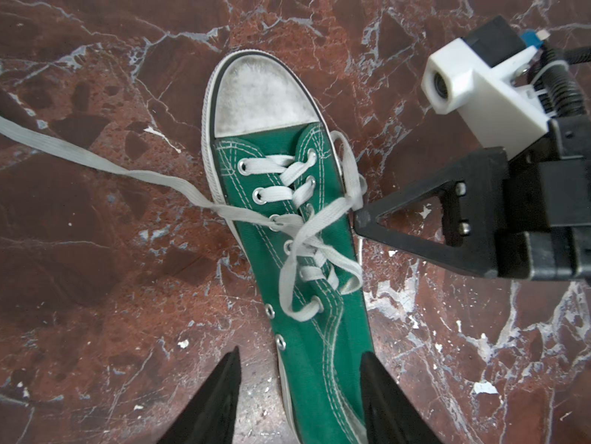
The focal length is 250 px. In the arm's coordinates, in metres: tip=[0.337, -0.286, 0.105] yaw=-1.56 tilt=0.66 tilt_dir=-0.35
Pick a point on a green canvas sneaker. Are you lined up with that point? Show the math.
Green canvas sneaker: pixel (315, 350)
Where the gripper would land if lowered straight down: (271, 331)
Gap right in the image ≈ 0.023 m
Gap up in the image ≈ -0.008 m
Image right, in the arm's axes = (cos(yaw), sin(yaw)) = (cos(-1.56), sin(-1.56)) = (0.011, -1.000)
Image up, in the arm's axes = (-sin(yaw), cos(yaw)) = (1.000, 0.011)
Move = gap right × image right + gap up × image up = 0.023 × (0.011, -1.000) + (-0.008) × (1.000, 0.011) = (-0.008, -0.023) m
New position = tip + move = (0.337, -0.286) + (-0.008, -0.023) = (0.329, -0.309) m
Length of the move = √((-0.008)² + (-0.023)²) = 0.024 m
Lined up (within 0.02 m)? 0.024 ≥ 0.02, so no
